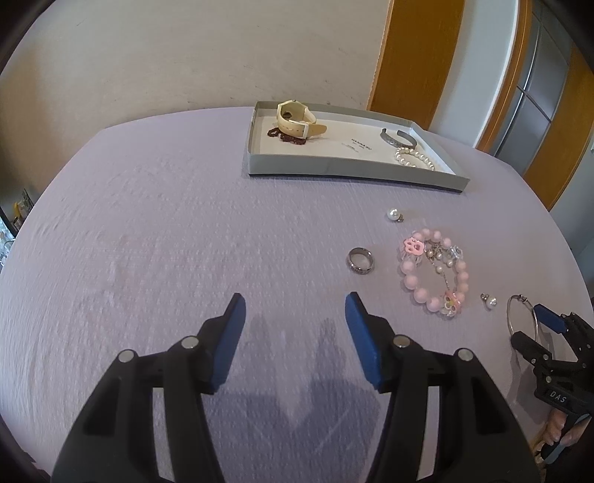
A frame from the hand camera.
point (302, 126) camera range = 26.8 cm
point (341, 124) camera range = 34.6 cm
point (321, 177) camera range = 23.9 cm
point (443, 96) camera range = 35.9 cm
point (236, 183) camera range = 22.1 cm
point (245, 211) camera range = 19.7 cm
